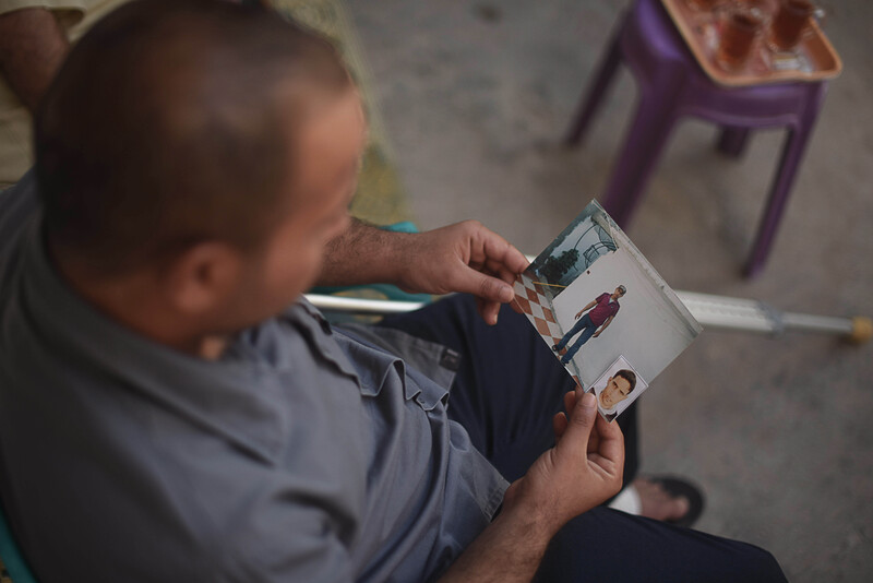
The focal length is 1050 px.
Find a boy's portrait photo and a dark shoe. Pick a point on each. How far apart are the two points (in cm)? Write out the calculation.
Boy's portrait photo: at (618, 389), depth ≈ 102.4 cm
Dark shoe: at (682, 492), depth ≈ 146.0 cm
Gap in the image plane ≈ 24.7 cm
Depth gap = 146.0 - 102.4 = 43.6 cm
Total distance = √(gap in the image plane² + depth gap²) = √(24.7² + 43.6²) = 50.1 cm
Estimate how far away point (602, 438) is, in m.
1.044
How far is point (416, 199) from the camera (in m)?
1.896
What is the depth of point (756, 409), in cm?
171.5
